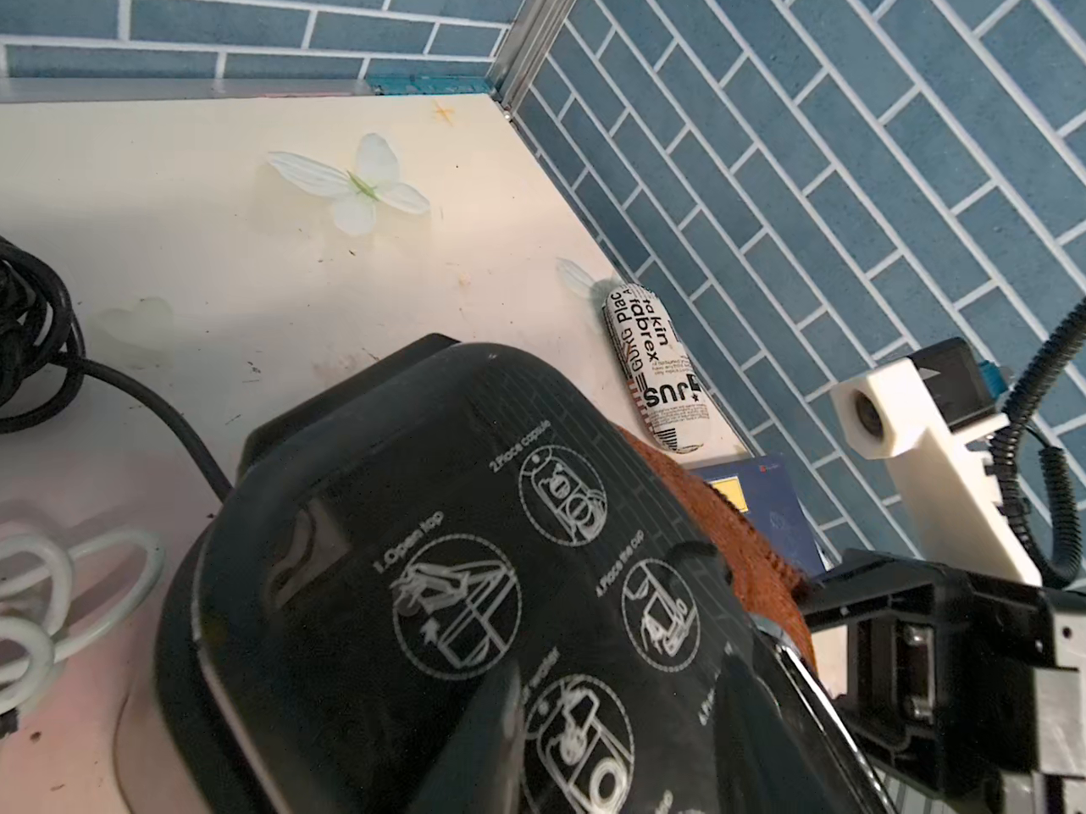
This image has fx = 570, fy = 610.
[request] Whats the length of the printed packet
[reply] 15.6 centimetres.
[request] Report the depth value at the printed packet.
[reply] 50.1 centimetres.
